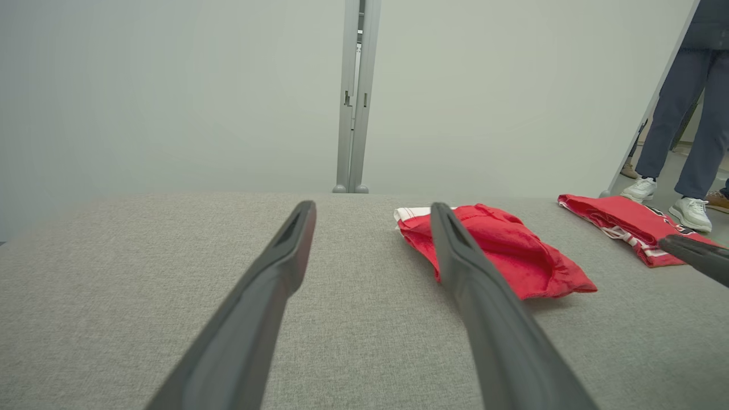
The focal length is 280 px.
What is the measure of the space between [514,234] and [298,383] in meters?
0.245

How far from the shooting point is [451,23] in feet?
2.210

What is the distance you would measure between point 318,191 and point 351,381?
0.645 m

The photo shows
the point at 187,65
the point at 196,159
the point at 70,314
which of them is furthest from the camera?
the point at 196,159

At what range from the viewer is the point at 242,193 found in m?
0.458

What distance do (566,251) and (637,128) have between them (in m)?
0.895

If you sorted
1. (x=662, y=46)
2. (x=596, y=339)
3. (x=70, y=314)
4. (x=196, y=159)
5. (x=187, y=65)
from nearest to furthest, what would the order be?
(x=70, y=314)
(x=596, y=339)
(x=187, y=65)
(x=196, y=159)
(x=662, y=46)

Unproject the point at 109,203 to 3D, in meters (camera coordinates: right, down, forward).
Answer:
(-0.385, 0.012, 0.407)

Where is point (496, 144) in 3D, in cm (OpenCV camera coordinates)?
(40.8, -15.7, 84.8)

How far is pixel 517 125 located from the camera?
2.727 ft

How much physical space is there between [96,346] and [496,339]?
29.4 centimetres

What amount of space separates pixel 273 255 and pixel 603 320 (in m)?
0.354

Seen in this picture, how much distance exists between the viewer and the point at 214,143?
0.706 meters

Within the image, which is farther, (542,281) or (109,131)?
(109,131)

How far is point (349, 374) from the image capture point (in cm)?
20.9

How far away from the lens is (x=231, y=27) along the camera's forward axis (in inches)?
23.61

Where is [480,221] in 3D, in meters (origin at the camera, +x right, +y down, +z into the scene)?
(0.128, 0.029, 0.302)

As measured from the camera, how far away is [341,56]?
0.668 meters

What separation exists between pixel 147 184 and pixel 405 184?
2.361ft

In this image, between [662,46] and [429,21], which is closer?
[429,21]

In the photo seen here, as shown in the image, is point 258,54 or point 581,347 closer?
point 581,347

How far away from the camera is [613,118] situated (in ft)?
2.877

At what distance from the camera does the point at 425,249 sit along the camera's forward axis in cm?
29.6
